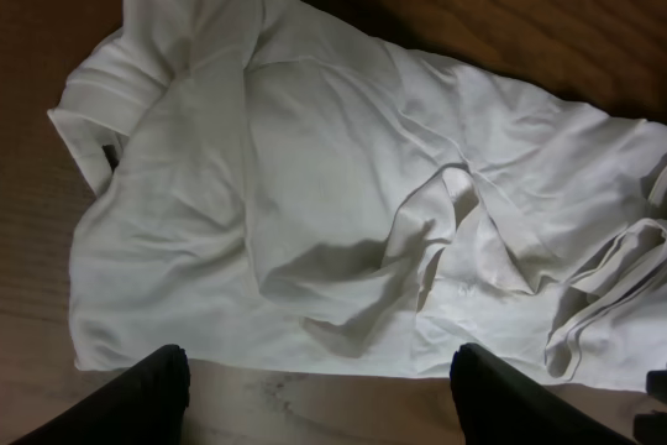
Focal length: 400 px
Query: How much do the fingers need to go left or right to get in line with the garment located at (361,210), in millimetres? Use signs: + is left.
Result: -19
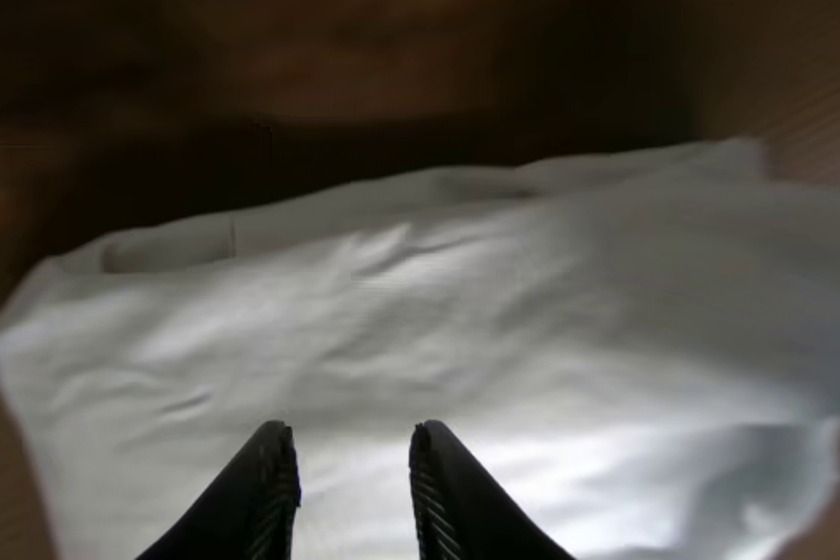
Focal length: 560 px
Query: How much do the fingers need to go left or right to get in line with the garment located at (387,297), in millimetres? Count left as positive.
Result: -9
